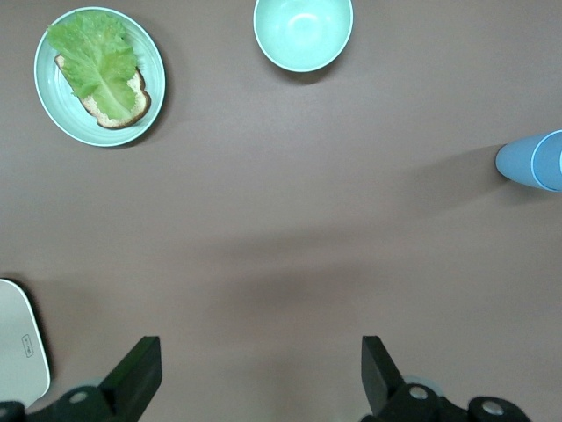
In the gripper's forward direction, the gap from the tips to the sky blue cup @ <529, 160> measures 275 mm.
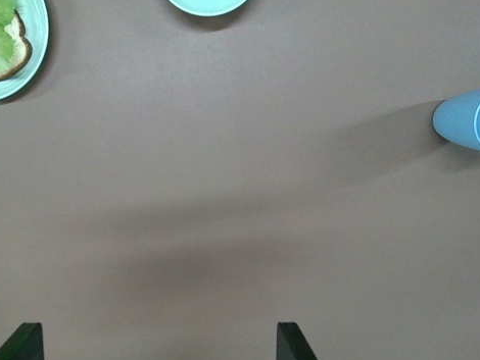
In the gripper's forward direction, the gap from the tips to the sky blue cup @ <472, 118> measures 275 mm.
